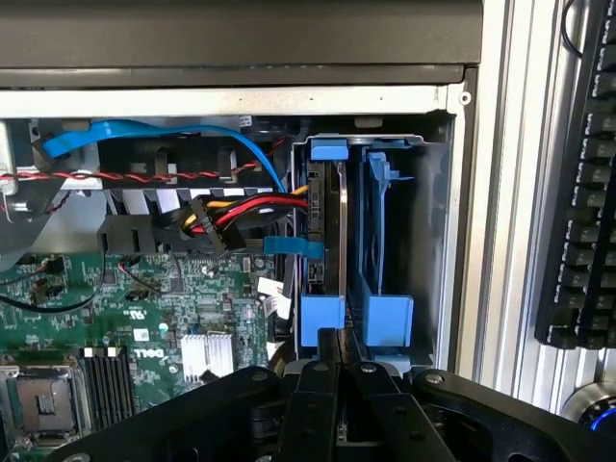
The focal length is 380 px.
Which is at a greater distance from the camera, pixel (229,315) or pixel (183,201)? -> pixel (229,315)
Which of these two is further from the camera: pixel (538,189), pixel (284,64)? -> pixel (538,189)
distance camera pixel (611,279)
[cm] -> 31.3 centimeters
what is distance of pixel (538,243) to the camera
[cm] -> 34.5 centimeters
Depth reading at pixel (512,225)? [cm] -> 34.3 centimeters
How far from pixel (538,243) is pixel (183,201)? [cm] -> 31.1 centimeters
